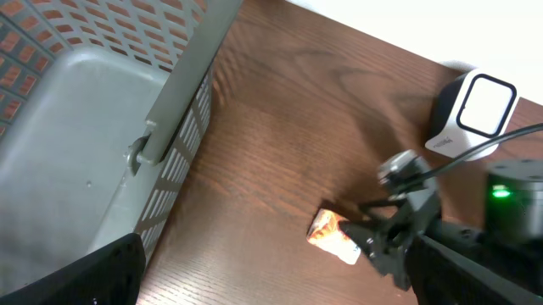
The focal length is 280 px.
Operator: Does the basket at 106,75 lie left or right of the jaws? Use a full sentence.
Robot: Aligning the TCP with the basket at 106,75 requires a shift to the left.
Operator: How far forward until the jaws are level with the basket at 106,75 in cm? Use a full sentence.
Robot: The axial distance from the jaws to the basket at 106,75 is 34.3cm.
